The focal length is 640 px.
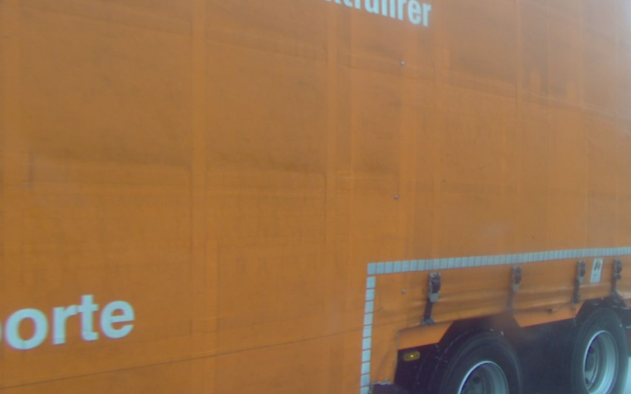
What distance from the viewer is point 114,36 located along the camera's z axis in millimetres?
2250

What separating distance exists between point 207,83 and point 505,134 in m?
1.71

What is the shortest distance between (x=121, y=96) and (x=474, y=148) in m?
1.78

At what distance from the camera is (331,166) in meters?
2.73

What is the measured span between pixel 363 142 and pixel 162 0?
3.38 ft

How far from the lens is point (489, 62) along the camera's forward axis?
3.30 m

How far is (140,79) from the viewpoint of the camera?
230cm

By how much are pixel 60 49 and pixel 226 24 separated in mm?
597

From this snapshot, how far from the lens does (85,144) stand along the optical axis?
2.20 meters

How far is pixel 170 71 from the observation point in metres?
2.35

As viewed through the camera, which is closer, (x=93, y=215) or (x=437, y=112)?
(x=93, y=215)

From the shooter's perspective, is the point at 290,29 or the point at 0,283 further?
the point at 290,29

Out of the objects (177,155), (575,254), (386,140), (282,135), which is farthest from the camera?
(575,254)

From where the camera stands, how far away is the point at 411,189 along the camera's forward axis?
3.02 meters

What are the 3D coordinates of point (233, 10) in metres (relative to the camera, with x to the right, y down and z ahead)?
(-0.31, -0.69, 2.48)

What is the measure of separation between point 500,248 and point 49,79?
2296mm

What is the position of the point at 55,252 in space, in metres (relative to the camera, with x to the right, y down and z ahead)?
(-0.83, 0.17, 2.12)

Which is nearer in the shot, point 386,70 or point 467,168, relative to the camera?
point 386,70

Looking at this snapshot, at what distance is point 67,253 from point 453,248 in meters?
1.78

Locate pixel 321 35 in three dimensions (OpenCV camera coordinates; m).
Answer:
(0.03, -0.66, 2.72)

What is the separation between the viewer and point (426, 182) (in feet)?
10.1

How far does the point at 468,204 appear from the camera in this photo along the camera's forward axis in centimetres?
321

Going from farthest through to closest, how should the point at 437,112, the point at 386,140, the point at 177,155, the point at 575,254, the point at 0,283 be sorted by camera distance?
the point at 575,254 > the point at 437,112 > the point at 386,140 > the point at 177,155 > the point at 0,283
